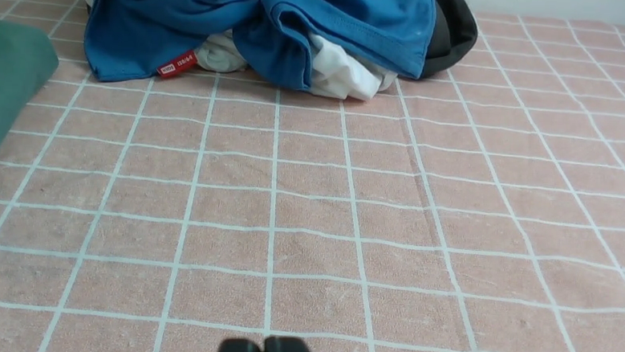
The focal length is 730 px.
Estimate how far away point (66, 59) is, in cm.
57.0
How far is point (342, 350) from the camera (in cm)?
33.2
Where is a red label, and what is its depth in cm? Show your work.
Pixel: (182, 63)
Edges: (160, 74), (196, 56)
Size in pixels = sqrt((196 - 160)^2 + (74 - 56)^2) = 40 px
Real size: about 3.1 cm
Depth = focal length * real size / size in pixels = 730 * 3.1 / 40 = 56.6 cm
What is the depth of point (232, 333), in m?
0.335
